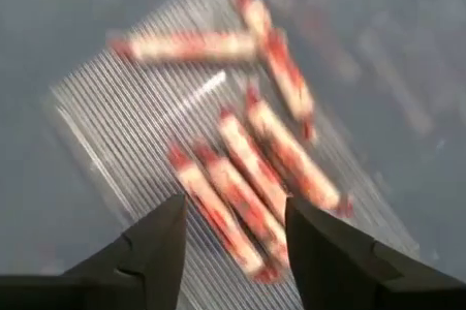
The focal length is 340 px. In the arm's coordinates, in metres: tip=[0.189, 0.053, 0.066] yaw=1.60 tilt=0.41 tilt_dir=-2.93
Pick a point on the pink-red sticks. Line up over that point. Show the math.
Pink-red sticks: pixel (258, 173)
Going straight down, the gripper lands at: (237, 190)
Offset right in the image: about 0.011 m
Offset up in the image: about 0.009 m
Image right, in the arm's axes = (cos(yaw), sin(yaw)) = (cos(1.60), sin(1.60)) = (-0.029, 1.000)
Image up, in the arm's axes = (-sin(yaw), cos(yaw)) = (-1.000, -0.029)
Move = offset right * image right + offset up * image up = 0.011 * (-0.029, 1.000) + 0.009 * (-1.000, -0.029) = (-0.009, 0.011) m
New position = tip + move = (0.189, 0.053) + (-0.009, 0.011) = (0.180, 0.064) m
Distance to move = sqrt((-0.009)^2 + 0.011^2) = 0.014 m
Lined up already (within 0.02 m)? 0.014 < 0.02, so yes
